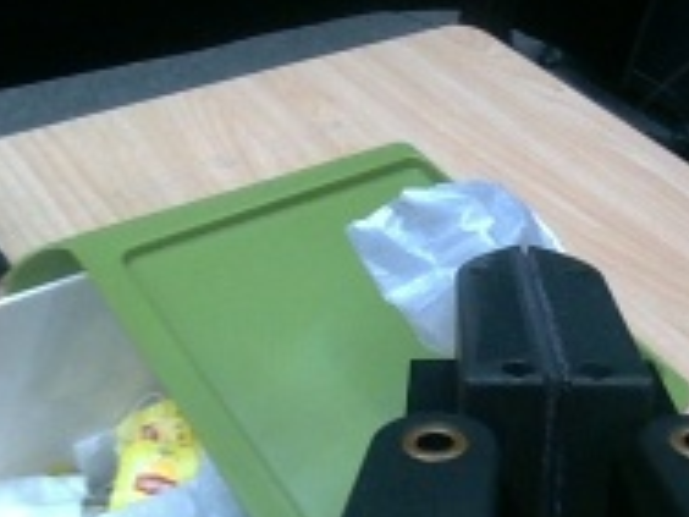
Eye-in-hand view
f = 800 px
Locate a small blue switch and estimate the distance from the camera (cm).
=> no small blue switch in this image
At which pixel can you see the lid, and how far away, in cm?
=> [232, 320], 22.2cm
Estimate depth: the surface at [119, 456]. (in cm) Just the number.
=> 27.2
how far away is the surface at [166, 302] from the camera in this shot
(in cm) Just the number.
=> 22.4
